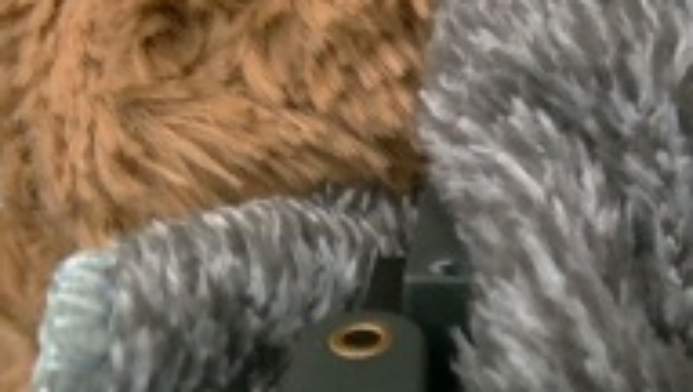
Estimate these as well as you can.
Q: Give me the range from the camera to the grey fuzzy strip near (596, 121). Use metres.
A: Estimated at 0.074 m.
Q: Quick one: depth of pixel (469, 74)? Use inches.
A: I'd estimate 3.2 in.
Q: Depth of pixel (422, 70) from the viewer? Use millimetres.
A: Somewhere near 95 mm.
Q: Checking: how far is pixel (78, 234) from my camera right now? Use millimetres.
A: 119 mm.
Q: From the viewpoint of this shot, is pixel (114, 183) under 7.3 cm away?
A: No.
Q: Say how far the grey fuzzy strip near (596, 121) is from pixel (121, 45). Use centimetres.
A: approx 6.7 cm
